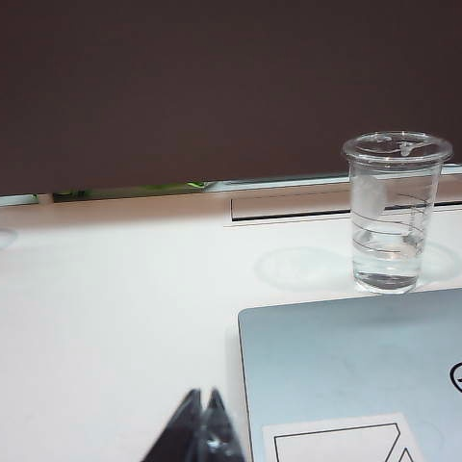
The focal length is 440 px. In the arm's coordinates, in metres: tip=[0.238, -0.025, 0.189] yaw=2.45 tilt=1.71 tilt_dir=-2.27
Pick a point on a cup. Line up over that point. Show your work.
Cup: pixel (395, 211)
Spot straight below the gripper: below the image
Gap right in the image ≈ 0.135 m
Gap up in the image ≈ 0.301 m
Image right, in the arm's axes = (cos(yaw), sin(yaw)) = (cos(2.45), sin(2.45)) = (-0.770, 0.638)
Image up, in the arm's axes = (-sin(yaw), cos(yaw)) = (-0.638, -0.770)
Move = gap right × image right + gap up × image up = 0.135 × (-0.770, 0.638) + 0.301 × (-0.638, -0.770) = (-0.296, -0.146) m
New position = tip + move = (0.238, -0.025) + (-0.296, -0.146) = (-0.058, -0.171) m
Distance to move = √((-0.296)² + (-0.146)²) = 0.330 m
Lined up before the move (within 0.02 m)? 0.330 ≥ 0.02, so no
